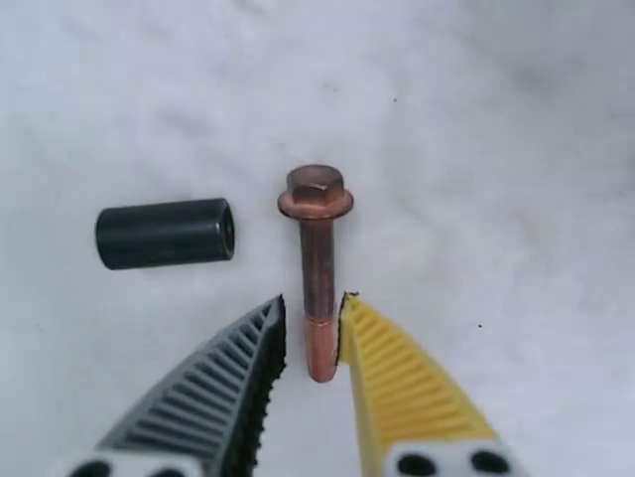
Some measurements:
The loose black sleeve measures 1.8 cm across.
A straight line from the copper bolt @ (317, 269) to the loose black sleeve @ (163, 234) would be 4.4 cm long.
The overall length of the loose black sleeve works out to 3.8 cm.
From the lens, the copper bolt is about 12.7 cm away.
